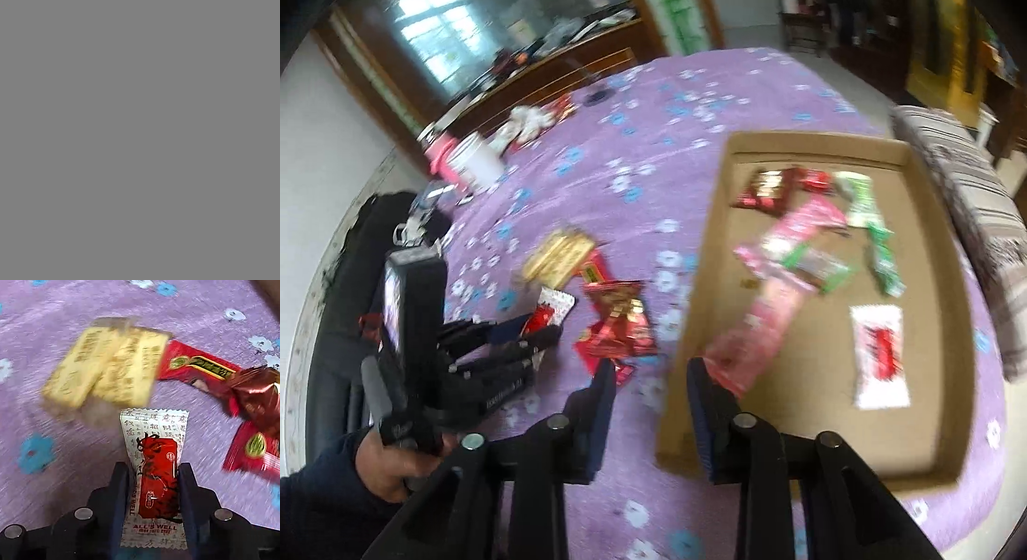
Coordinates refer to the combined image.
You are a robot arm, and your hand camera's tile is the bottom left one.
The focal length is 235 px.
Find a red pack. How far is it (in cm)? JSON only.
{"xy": [196, 368], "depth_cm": 14.5}
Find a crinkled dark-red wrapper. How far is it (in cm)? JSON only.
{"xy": [269, 400], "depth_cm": 12.5}
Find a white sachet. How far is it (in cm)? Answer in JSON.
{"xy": [154, 450], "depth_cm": 11.6}
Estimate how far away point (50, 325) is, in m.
0.19
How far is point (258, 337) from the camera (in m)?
0.18
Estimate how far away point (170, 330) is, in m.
0.18
